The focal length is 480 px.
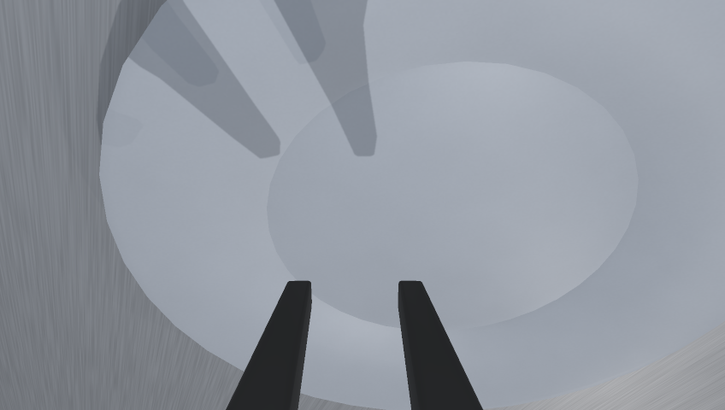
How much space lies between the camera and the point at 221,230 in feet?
0.525

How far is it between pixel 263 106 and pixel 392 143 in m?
0.039

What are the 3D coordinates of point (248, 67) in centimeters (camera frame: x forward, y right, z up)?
(11.8, -2.8, 3.4)

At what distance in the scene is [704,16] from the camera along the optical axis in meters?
0.106

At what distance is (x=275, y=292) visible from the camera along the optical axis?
0.185 m

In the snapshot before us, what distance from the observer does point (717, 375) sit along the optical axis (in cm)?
23.4

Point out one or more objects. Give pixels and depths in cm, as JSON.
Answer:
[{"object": "plate", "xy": [430, 179], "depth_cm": 15.1}]

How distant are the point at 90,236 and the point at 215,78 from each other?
0.316 ft

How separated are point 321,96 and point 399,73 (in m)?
0.022

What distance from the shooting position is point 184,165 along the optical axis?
138 millimetres

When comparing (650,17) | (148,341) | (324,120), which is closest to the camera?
(650,17)

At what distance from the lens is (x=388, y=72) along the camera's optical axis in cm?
12.7

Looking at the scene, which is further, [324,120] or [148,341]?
[148,341]

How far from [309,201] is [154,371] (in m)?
0.148

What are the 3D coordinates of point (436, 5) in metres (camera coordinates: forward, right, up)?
(0.109, 0.017, 0.045)

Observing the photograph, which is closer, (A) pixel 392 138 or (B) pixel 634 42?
(B) pixel 634 42

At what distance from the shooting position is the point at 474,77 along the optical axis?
128 millimetres

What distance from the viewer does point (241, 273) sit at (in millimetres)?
175
